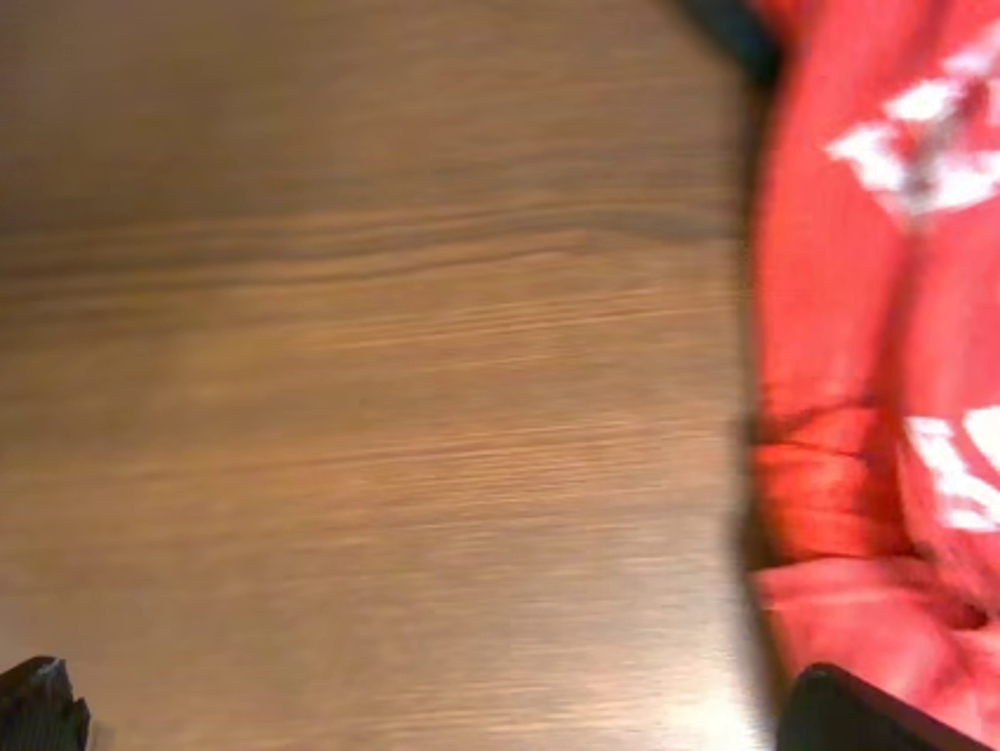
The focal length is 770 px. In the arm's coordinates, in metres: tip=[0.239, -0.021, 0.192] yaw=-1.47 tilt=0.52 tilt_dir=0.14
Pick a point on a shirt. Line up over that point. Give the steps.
Shirt: pixel (965, 354)
Where the gripper would land: (440, 559)
Gap right in the image ≈ 0.174 m
Gap up in the image ≈ 0.074 m
Image right, in the arm's axes = (cos(yaw), sin(yaw)) = (cos(-1.47), sin(-1.47)) = (0.101, -0.995)
Image up, in the arm's axes = (-sin(yaw), cos(yaw)) = (0.995, 0.101)
Move = gap right * image right + gap up * image up = 0.174 * (0.101, -0.995) + 0.074 * (0.995, 0.101) = (0.091, -0.166) m
New position = tip + move = (0.239, -0.021) + (0.091, -0.166) = (0.330, -0.187) m
Distance to move = sqrt(0.091^2 + (-0.166)^2) = 0.189 m
Lined up to begin with (within 0.02 m)? 0.189 >= 0.02, so no
